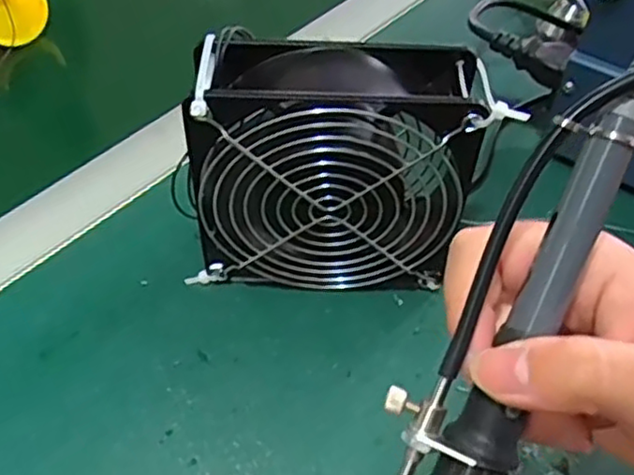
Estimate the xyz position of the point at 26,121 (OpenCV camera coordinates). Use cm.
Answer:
(-42.0, -16.9, 99.3)

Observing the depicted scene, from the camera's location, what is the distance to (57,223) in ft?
1.221

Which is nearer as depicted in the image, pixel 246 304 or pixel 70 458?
pixel 70 458

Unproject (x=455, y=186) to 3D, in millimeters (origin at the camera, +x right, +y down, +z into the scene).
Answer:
(59, -22, 295)

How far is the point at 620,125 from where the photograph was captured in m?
0.192

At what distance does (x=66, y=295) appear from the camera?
1.136 feet

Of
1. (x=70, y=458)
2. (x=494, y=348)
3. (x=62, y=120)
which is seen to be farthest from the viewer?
(x=62, y=120)

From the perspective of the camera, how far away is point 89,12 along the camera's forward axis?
3.029 feet

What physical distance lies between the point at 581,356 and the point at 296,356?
175mm

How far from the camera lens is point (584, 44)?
0.361 m

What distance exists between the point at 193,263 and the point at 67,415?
0.314 ft

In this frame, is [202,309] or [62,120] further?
[62,120]

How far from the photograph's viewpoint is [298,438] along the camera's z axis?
30.5cm

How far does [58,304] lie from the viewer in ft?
1.126

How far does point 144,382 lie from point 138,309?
42 mm

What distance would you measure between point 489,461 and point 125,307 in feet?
0.689

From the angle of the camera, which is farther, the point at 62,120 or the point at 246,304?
the point at 62,120

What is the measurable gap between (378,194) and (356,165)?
1.8 cm

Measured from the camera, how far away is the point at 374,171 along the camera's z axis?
291mm

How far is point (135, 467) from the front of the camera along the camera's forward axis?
295 mm

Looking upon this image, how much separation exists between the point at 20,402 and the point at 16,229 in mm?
100

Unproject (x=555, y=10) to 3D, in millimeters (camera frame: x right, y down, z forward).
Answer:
(169, -161, 491)

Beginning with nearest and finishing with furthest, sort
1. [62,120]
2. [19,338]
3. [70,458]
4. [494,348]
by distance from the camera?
1. [494,348]
2. [70,458]
3. [19,338]
4. [62,120]
